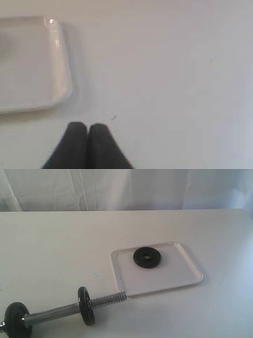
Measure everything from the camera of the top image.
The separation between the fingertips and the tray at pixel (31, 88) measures 284 mm.
